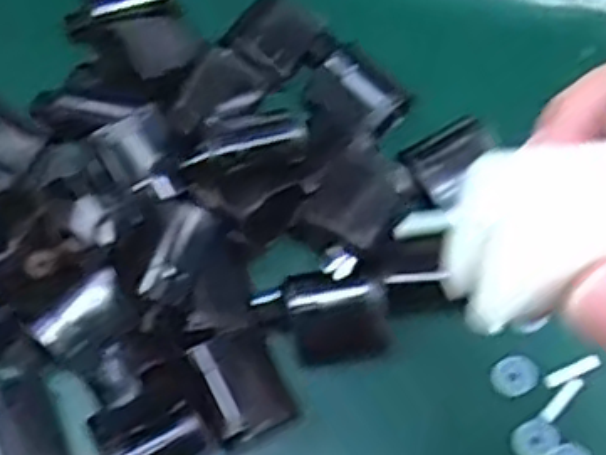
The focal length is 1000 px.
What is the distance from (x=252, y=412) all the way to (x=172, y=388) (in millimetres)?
36

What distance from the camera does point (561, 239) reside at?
0.666 feet

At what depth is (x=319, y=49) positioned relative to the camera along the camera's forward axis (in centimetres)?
49.4

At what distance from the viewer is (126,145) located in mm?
485

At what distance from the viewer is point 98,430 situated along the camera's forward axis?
0.421 meters

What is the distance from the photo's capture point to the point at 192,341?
1.429 feet

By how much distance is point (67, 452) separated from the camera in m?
0.435

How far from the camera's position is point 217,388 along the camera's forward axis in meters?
0.424

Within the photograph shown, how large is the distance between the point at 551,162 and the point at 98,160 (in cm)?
29.4

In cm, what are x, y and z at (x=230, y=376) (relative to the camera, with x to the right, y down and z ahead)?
(-3.0, 6.4, 42.8)

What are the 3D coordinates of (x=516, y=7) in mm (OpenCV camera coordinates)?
(111, -114, 518)

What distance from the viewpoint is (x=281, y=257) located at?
0.481 meters

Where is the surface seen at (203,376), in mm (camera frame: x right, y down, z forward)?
(-42, 64, 427)

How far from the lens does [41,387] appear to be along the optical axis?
1.462 feet
